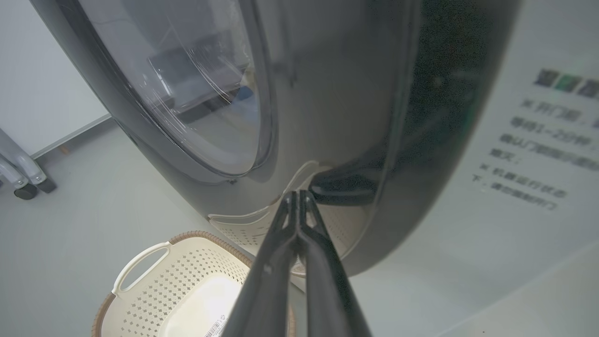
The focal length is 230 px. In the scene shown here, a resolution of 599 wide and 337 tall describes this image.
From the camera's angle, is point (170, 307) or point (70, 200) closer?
point (170, 307)

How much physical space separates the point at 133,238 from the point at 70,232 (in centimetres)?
17.9

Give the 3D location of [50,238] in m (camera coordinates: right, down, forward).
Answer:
(-0.627, 0.174, 0.560)

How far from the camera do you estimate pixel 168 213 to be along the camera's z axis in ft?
2.005

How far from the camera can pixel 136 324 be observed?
0.409 m

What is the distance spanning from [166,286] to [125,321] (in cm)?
8.1

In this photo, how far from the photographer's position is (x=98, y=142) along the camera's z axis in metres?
0.830

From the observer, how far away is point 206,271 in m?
0.429

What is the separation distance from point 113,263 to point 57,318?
13.3 centimetres

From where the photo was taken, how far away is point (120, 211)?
2.016 feet

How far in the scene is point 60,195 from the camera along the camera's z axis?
0.659m

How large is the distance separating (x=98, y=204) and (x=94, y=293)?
263 mm

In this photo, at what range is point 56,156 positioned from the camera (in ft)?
2.567

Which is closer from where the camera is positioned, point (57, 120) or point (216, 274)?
point (216, 274)

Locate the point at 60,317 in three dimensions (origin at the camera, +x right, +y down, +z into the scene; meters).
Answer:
(-0.477, 0.297, 0.438)

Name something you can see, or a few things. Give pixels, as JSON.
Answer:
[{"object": "washing machine door", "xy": [355, 93]}]

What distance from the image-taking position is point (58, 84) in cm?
83.4
